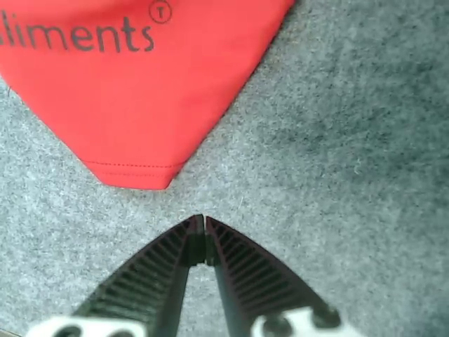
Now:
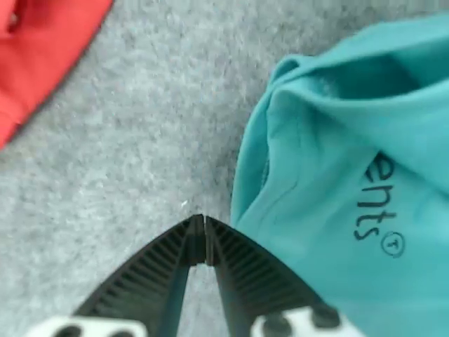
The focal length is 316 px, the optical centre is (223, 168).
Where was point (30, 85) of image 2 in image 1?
out of view
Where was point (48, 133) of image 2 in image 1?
out of view
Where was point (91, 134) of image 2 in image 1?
out of view
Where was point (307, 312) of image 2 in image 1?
on the gripper
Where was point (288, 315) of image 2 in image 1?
on the gripper
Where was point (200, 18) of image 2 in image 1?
out of view
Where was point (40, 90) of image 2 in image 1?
out of view
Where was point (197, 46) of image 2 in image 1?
out of view
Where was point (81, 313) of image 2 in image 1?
on the gripper
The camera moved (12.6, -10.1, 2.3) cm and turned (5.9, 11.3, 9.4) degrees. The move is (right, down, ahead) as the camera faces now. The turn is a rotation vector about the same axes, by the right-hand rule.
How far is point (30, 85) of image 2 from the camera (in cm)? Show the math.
Match in image 1: out of view, so can't triangulate
Estimated depth ≈ 15.0 cm
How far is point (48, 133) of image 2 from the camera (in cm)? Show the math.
Match in image 1: out of view, so can't triangulate
Estimated depth ≈ 15.8 cm
